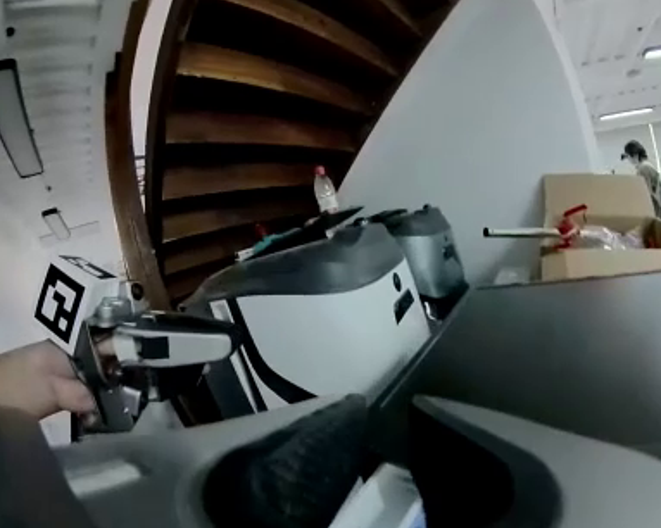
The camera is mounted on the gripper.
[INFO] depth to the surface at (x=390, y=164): 1.660 m
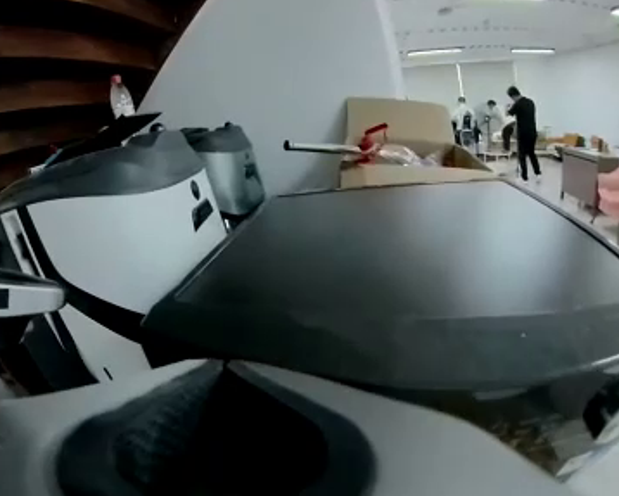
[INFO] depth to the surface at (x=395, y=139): 1.344 m
